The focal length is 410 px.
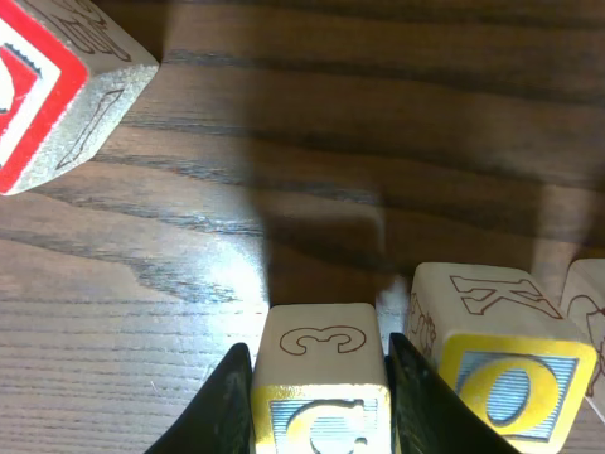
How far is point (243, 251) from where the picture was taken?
0.11 metres

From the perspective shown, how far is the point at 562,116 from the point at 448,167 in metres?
0.03

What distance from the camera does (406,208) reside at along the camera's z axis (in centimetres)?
10.1

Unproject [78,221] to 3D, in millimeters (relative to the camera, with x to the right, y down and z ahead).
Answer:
(-59, -2, 109)

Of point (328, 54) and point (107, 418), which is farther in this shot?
point (107, 418)

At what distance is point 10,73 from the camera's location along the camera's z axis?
0.07m

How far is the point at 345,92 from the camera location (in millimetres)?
92

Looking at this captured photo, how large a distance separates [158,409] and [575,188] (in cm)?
13.4

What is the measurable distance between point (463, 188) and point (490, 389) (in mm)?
45

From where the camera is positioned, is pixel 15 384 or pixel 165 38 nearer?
pixel 165 38

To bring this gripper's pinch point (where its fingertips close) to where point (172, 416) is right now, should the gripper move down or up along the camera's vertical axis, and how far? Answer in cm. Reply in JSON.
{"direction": "down", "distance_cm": 2.6}

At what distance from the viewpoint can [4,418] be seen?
137mm

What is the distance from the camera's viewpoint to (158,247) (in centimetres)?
11.0

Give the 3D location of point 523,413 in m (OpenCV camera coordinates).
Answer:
(0.047, 0.039, 0.085)

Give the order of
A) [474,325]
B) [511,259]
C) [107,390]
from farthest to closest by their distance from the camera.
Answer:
[107,390] → [511,259] → [474,325]

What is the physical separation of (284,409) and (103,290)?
0.06 metres

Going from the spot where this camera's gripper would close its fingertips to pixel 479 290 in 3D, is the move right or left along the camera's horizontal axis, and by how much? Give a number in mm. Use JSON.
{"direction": "right", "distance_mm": 40}

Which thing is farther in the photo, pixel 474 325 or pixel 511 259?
pixel 511 259

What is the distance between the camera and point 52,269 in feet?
0.38

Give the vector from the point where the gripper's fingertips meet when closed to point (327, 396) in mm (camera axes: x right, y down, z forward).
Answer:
(4, 1, -11)

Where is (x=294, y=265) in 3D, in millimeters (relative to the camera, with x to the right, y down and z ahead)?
(-2, 10, 108)

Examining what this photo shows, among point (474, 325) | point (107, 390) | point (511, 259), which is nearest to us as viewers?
point (474, 325)

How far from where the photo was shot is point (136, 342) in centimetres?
12.2

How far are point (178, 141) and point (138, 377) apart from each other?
75 mm

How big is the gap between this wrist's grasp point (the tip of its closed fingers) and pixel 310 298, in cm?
2.3

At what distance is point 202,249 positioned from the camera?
0.357ft

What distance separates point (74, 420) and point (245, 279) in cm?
8.1
